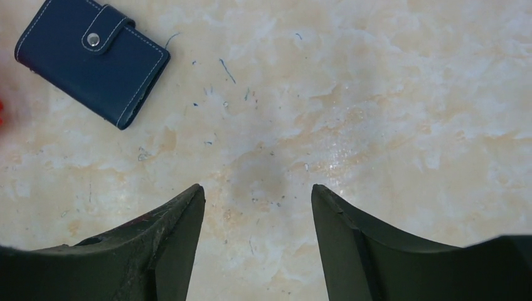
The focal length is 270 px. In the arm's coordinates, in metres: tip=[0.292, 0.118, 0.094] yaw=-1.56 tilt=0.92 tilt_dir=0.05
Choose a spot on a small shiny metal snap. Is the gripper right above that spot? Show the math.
Small shiny metal snap: pixel (93, 37)
Where the gripper would land: (265, 181)
Error right in the image ≈ -0.135 m
Error up in the image ≈ 0.112 m
Image right, in the arm's axes = (cos(yaw), sin(yaw)) = (cos(-1.56), sin(-1.56)) = (0.011, -1.000)
Image up, in the arm's axes = (-sin(yaw), cos(yaw)) = (1.000, 0.011)
Move = error right × image right + error up × image up = -0.135 × (0.011, -1.000) + 0.112 × (1.000, 0.011) = (0.111, 0.136) m
Target = tip + move = (0.292, 0.118) + (0.111, 0.136) = (0.403, 0.254) m
Length of the move = √(0.111² + 0.136²) = 0.176 m
Lined up (within 0.02 m)? 0.176 ≥ 0.02, so no
